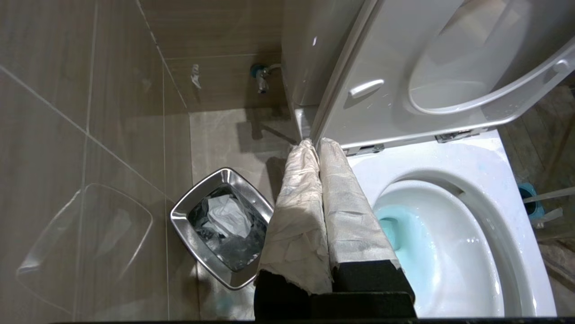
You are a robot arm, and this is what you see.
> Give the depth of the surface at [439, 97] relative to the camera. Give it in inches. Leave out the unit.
17.8
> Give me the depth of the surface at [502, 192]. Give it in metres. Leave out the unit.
0.559
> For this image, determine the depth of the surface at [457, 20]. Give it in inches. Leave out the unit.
13.0
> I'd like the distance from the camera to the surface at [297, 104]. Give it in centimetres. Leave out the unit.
53.5
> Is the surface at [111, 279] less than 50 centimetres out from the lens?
yes
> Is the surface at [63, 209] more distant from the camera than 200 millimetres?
yes
